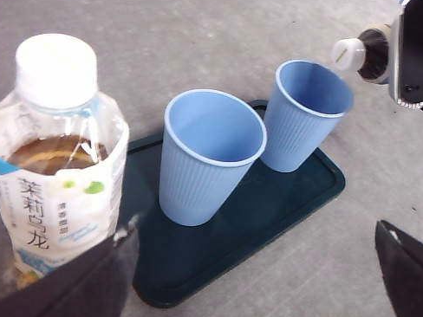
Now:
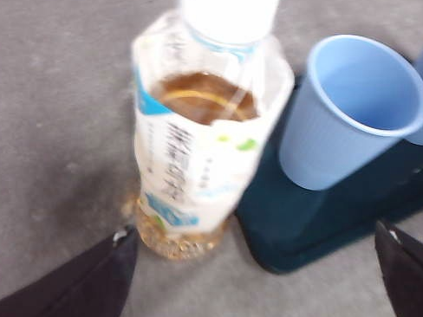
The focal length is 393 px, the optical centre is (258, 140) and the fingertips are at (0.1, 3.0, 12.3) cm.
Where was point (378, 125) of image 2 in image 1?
[232, 159]
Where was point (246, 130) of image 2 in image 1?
[89, 174]
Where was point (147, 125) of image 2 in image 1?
[3, 184]
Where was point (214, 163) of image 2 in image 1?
[67, 207]
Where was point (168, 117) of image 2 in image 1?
[18, 174]
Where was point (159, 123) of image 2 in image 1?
[11, 180]
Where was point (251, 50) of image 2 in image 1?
[83, 111]
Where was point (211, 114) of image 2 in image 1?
[55, 166]
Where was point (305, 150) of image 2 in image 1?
[177, 191]
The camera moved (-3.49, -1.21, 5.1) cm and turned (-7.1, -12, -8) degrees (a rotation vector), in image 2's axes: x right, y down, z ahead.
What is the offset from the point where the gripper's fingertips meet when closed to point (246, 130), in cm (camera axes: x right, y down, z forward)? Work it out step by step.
Same point in image 1: (89, 174)
Lens distortion: small
Corrected for the turn = (89, 174) rotated by (7.1, 12, 8) degrees = (180, 108)
Parallax in x = 180 - 246 = -66 px
Pixels from centre = 180 - 258 = -78 px
Depth = (focal length × move right - pixels from centre × move ahead) / parallax = (393 × (-3.49) - (-78) × 5.1) / (-66) = (-1371.57 - (-397.8)) / (-66) = -973.77 / (-66) = 14.8 cm
Right of the camera = (x - centre x) × depth / focal length = (246 - 258) × 14.8 / 393 = -0.5 cm
Down from the camera = (y - centre y) × depth / focal length = (130 - 140) × 14.8 / 393 = -0.4 cm
From the fingertips = (right, down, depth) - fingertips = (-0.5, -0.4, 14.8) - (0.1, 3.0, 12.3) = (-0.6, -3.4, 2.5) cm
Would the fingertips close on that exact spot? no
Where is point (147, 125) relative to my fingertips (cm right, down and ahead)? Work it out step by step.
Same point in image 1: (3, 184)
Lens distortion: small
Corrected for the turn = (3, 184) rotated by (7.1, 12, 8) degrees = (107, 106)
Parallax in x = 107 - 147 = -40 px
Pixels from centre = 107 - 258 = -151 px
Depth = (focal length × move right - pixels from centre × move ahead) / parallax = (393 × (-3.49) - (-151) × 5.1) / (-40) = (-1371.57 - (-770.1)) / (-40) = -601.47 / (-40) = 15.0 cm
Right of the camera = (x - centre x) × depth / focal length = (147 - 258) × 15.0 / 393 = -4.2 cm
Down from the camera = (y - centre y) × depth / focal length = (125 - 140) × 15.0 / 393 = -0.6 cm
From the fingertips = (right, down, depth) - fingertips = (-4.2, -0.6, 15.0) - (0.1, 3.0, 12.3) = (-4.3, -3.6, 2.7) cm
Would the fingertips close on that exact spot? no
